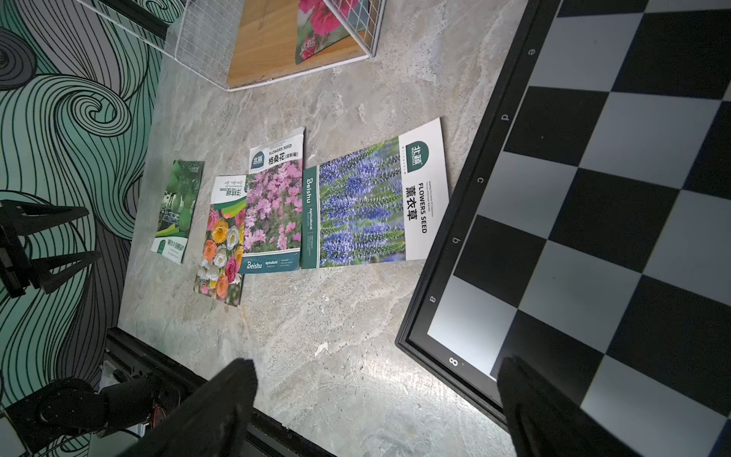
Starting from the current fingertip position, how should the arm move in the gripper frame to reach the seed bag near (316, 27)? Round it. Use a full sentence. The gripper-frame move from the fingertips to the seed bag near (316, 27) is 7 cm to the left, 15 cm up and 32 cm forward.
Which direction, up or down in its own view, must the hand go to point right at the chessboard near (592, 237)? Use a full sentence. To face the chessboard near (592, 237) head-on, the arm should shift in its camera frame up.
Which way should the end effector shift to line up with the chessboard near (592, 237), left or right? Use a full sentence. To reach the chessboard near (592, 237), the hand has to go right.
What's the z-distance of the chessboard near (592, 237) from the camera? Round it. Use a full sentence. Measured from the camera, the chessboard near (592, 237) is 13 cm away.
